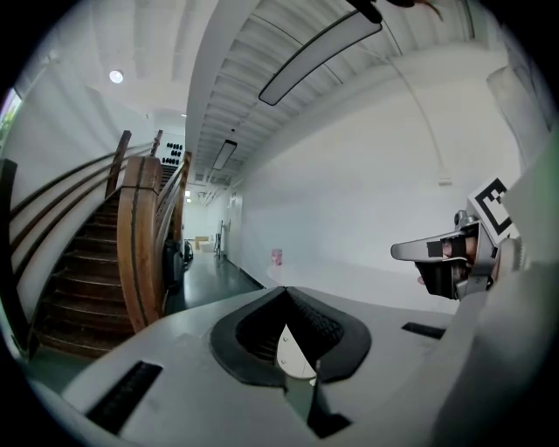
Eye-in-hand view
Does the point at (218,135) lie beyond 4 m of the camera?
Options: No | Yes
No

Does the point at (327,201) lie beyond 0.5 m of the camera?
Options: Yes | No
Yes

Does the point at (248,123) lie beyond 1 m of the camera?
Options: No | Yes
Yes

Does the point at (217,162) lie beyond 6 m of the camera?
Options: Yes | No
No

